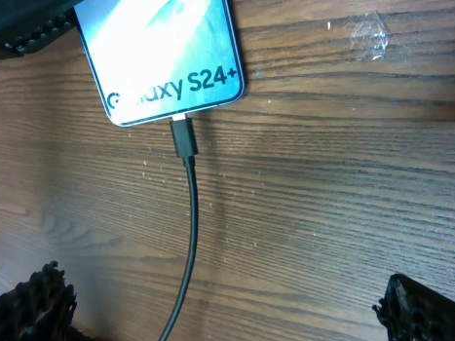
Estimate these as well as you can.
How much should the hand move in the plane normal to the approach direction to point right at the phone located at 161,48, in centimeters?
3.8 centimeters left, 6.3 centimeters up

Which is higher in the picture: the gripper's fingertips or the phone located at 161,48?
the phone located at 161,48

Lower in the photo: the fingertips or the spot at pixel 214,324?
the spot at pixel 214,324

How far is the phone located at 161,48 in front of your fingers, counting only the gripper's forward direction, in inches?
~4.1 inches

